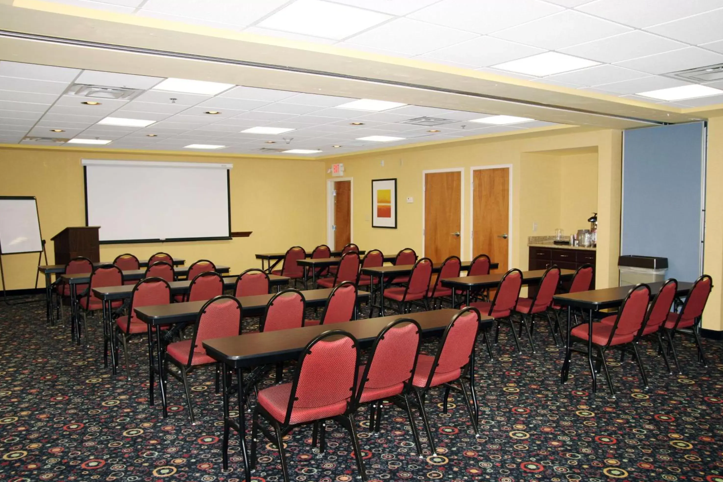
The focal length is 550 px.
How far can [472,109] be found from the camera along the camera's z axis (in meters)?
6.19

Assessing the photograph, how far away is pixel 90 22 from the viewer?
10.7ft

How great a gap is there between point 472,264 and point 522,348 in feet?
5.03

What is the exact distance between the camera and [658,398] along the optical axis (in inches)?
178

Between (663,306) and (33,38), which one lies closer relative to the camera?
(33,38)

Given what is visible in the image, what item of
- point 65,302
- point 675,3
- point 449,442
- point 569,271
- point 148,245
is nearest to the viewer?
point 675,3

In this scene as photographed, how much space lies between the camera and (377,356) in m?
3.14

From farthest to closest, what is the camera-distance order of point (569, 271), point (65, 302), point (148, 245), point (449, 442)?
1. point (148, 245)
2. point (65, 302)
3. point (569, 271)
4. point (449, 442)

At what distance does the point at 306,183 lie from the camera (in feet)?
44.2

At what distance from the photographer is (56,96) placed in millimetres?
5503

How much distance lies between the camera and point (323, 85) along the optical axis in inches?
192

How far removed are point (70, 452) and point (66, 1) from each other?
8.93 feet

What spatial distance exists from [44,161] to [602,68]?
9.84m

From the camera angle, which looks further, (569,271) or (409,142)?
(409,142)

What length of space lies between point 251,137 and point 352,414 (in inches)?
259

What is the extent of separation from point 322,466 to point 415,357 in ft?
2.82

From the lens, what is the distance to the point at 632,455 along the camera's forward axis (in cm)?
346

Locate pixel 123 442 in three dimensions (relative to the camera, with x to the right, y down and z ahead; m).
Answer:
(-1.59, 1.34, 3.68)

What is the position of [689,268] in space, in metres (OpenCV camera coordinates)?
(4.16, 0.35, 7.03)

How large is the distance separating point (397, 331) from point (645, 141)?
5857mm

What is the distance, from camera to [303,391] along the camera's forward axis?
2.91m

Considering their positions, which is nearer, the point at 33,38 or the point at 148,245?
the point at 33,38

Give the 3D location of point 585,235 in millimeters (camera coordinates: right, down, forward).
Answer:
(3534, -93, 8750)
